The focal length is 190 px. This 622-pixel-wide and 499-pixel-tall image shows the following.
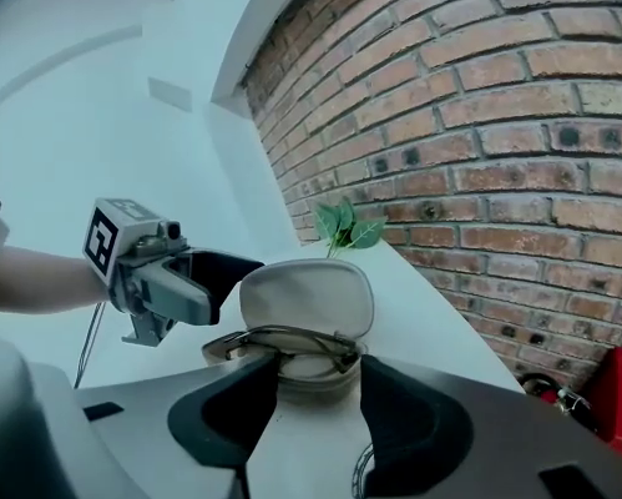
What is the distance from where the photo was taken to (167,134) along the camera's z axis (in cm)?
62.3

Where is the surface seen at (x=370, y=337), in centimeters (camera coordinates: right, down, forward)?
(6.1, 8.9, 17.4)

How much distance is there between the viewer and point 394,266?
28.0 centimetres

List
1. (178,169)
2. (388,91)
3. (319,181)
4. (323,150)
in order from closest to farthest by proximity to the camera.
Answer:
(388,91), (323,150), (319,181), (178,169)

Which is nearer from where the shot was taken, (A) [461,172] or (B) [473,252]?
(A) [461,172]

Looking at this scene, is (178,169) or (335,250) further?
(178,169)

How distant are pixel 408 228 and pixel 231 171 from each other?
0.704 meters

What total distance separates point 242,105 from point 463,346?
1016 mm

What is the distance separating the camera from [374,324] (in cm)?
18.8

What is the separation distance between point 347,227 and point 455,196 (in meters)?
0.231

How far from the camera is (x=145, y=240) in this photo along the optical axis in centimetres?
16.0

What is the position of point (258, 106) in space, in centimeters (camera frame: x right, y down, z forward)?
(-21.3, -58.1, 65.7)

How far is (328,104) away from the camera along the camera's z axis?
43.4cm

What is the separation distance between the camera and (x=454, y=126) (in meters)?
0.256

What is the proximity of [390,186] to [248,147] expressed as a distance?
0.631 metres

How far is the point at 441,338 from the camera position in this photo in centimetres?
13.8

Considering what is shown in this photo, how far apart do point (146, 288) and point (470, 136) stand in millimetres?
483

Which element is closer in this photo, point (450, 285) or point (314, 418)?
point (314, 418)

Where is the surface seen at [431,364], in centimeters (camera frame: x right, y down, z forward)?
(9.8, 9.3, 12.0)

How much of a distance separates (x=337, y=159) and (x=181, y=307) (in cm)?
51.6

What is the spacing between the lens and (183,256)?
199 mm

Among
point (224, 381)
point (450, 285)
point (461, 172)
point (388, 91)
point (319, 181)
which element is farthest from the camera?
point (319, 181)

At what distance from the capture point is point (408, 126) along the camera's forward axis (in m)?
0.321
